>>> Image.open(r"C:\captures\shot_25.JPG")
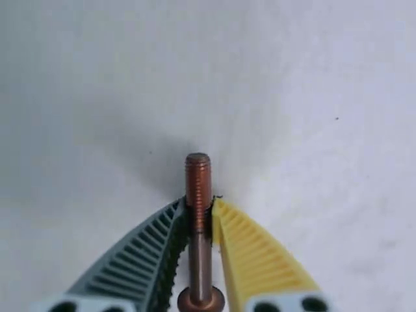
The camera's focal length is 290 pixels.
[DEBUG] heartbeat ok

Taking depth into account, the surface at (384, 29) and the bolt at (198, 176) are 8.8 cm apart.
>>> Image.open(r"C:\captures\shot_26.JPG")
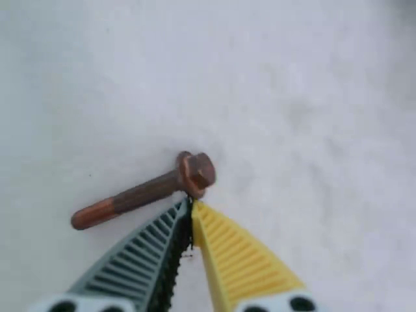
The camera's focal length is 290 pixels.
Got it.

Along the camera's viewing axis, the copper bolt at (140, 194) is 13.2 cm out.
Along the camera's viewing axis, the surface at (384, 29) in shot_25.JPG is 10.8 cm out.
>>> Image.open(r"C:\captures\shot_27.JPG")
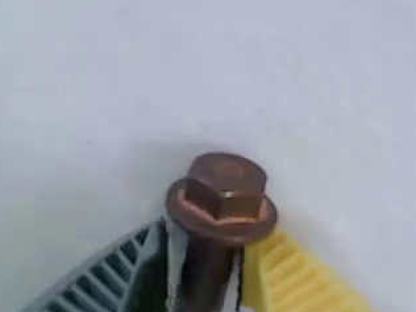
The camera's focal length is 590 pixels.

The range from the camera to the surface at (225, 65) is 11.1 cm.
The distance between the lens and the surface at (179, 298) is 12.0 cm.
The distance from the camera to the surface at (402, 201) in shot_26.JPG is 12.8 cm.
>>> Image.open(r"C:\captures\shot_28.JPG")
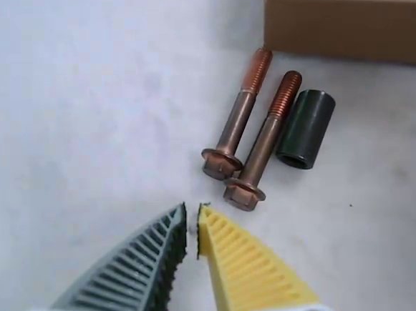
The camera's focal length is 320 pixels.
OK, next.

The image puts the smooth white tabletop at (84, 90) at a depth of 19.2 cm.
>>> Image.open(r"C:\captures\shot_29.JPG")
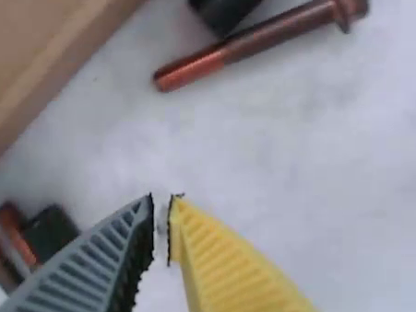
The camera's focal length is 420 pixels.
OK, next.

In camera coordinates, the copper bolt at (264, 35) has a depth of 15.8 cm.
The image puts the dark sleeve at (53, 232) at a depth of 18.2 cm.
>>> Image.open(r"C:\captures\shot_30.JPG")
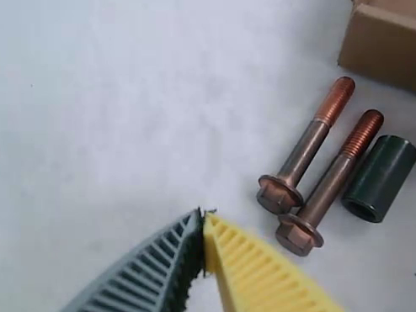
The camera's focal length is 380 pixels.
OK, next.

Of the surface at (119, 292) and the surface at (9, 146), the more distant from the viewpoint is the surface at (9, 146).
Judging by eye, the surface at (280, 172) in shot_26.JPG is 12.9 cm from the camera.
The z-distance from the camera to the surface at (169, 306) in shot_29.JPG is 20.4 cm.
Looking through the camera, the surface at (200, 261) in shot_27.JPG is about 11.3 cm away.
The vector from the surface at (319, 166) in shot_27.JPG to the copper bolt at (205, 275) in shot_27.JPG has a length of 3.1 cm.
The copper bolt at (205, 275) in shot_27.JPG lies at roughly 11.5 cm from the camera.
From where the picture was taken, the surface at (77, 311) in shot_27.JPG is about 9.7 cm away.
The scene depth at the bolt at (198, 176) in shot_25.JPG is 11.1 cm.
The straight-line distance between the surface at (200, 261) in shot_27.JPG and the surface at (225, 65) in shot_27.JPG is 3.7 cm.
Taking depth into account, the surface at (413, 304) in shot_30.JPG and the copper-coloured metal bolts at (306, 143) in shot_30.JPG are 7.5 cm apart.
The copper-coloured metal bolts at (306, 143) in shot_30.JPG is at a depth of 16.3 cm.
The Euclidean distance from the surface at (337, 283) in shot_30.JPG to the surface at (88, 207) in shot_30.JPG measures 11.0 cm.
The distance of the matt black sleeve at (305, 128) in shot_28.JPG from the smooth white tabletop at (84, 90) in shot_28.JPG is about 12.9 cm.
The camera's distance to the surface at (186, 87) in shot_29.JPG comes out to 16.5 cm.
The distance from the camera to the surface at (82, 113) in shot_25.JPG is 11.6 cm.
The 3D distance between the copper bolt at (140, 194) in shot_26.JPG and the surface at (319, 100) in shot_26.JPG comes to 8.6 cm.
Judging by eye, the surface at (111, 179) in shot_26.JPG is 13.6 cm from the camera.
